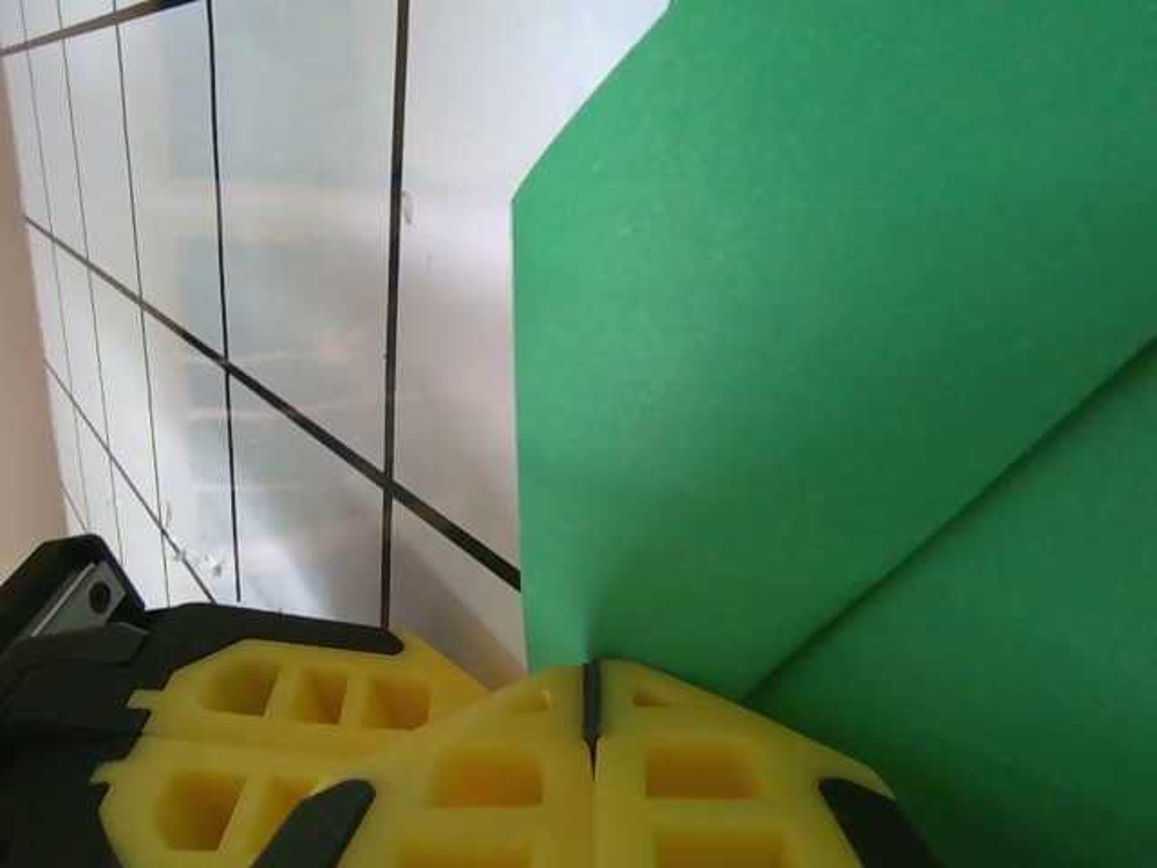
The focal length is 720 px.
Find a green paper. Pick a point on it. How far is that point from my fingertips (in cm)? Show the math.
Where the fingertips would meet: at (593, 705), depth ≈ 9.3 cm
Green paper: at (834, 245), depth ≈ 6.2 cm
Ahead = object depth - fingertip depth = 6.2 - 9.3 = -3.1 cm
Right of the fingertips ≈ 2.0 cm
Down from the fingertips ≈ -5.1 cm
Straight-line distance = sqrt(ahead^2 + right^2 + down^2) = sqrt((-3.1)^2 + 2.0^2 + (-5.1)^2) = 6.3 cm
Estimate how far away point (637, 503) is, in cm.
8.2
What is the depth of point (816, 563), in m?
0.07
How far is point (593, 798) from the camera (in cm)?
6.1
